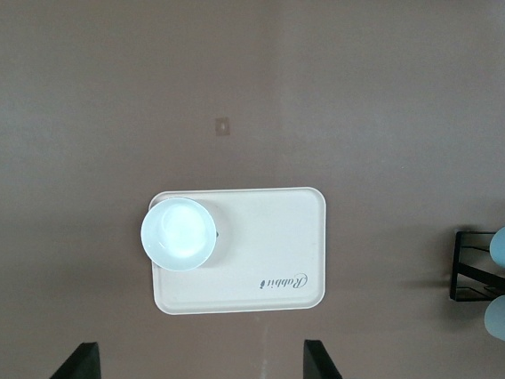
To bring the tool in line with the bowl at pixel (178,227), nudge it left.
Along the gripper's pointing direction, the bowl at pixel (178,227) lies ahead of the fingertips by 42.0 centimetres.
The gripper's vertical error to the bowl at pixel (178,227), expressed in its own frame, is 0.9 centimetres up.
